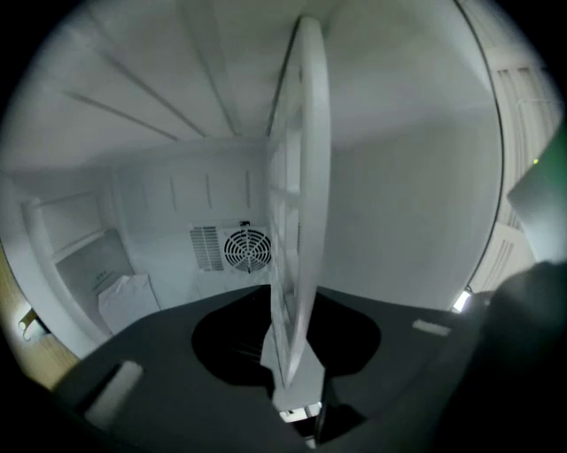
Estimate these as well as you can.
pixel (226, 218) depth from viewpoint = 5.9 in.
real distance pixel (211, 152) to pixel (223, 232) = 3.8 in.
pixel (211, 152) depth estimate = 5.3 in.
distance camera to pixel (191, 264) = 6.2 in.
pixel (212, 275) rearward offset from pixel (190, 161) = 1.0 in.
